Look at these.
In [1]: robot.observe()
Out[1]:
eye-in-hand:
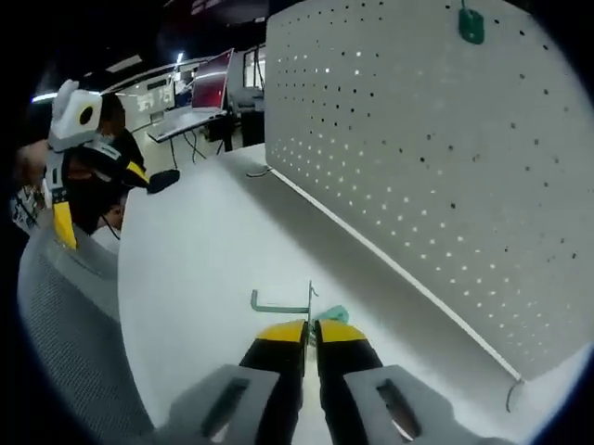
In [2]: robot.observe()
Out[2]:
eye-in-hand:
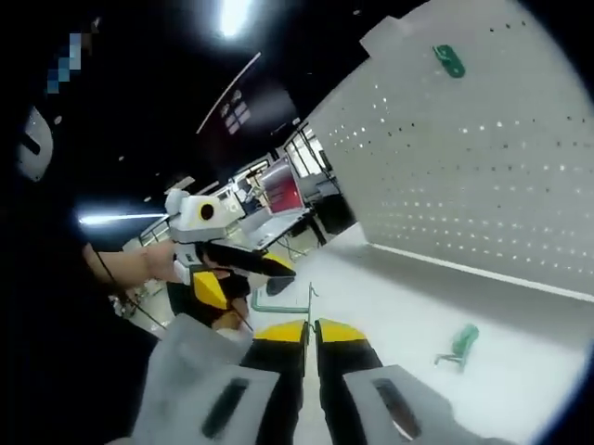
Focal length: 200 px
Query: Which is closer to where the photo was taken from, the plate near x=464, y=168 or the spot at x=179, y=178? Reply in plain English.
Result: The plate near x=464, y=168 sits closer.
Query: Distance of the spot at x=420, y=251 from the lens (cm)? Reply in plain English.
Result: The depth is 35.7 cm.
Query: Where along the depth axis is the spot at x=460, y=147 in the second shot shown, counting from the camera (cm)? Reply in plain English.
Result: Somewhere near 17.9 cm.
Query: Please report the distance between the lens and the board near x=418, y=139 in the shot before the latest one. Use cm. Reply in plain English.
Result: The depth is 16.3 cm.
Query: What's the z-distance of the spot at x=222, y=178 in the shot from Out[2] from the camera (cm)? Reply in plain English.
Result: About 92.6 cm.
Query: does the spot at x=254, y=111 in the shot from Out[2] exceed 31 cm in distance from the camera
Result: Yes.
